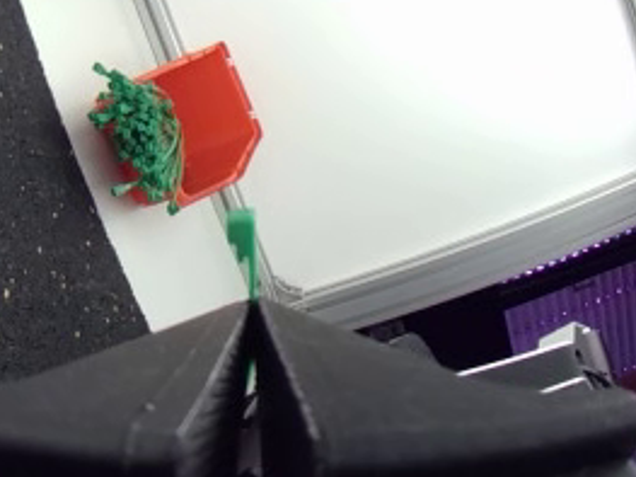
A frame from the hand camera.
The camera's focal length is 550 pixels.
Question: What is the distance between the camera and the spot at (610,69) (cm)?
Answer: 78 centimetres

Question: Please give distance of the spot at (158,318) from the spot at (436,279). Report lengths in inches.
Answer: 18 inches

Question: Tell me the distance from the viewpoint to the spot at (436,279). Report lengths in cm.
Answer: 87 centimetres

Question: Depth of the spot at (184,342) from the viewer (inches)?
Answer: 3 inches

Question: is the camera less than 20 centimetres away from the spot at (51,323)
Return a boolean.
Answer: False

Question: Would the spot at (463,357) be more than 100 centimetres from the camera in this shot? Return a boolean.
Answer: True

